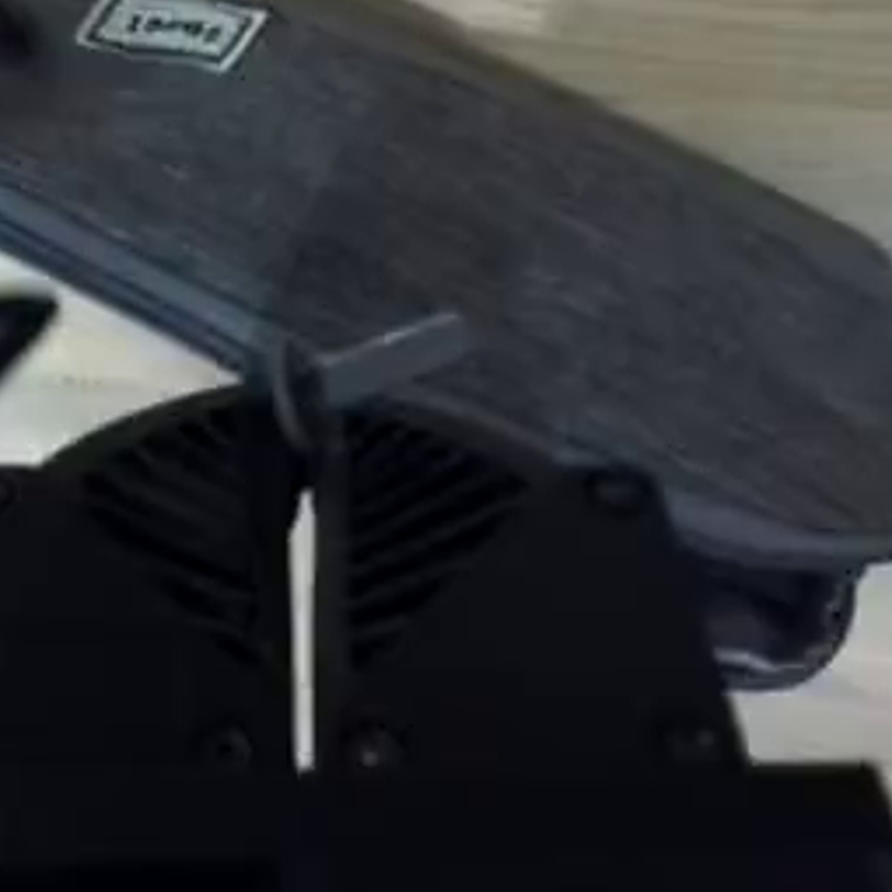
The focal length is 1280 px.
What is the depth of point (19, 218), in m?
0.24
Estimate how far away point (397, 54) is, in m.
0.27
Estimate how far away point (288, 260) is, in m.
0.23
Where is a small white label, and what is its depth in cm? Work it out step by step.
Position in the image: (169, 29)
Edge pixels: (87, 10), (252, 44)
Size in the image = √((252 - 87)² + (44 - 10)²) = 168 px
Actual size ≈ 3.6 cm
Depth = focal length × actual size / size in the image = 1280 × 3.6 / 168 = 27.4 cm
